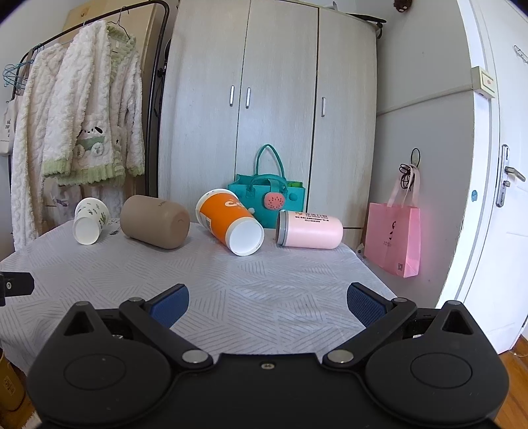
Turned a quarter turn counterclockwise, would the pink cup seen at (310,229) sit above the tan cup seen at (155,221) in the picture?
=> Yes.
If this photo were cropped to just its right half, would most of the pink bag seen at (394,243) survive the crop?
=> Yes.
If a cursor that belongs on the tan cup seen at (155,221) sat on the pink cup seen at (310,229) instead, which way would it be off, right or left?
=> Right.
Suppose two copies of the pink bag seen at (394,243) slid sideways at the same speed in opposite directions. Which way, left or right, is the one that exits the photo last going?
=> Left.
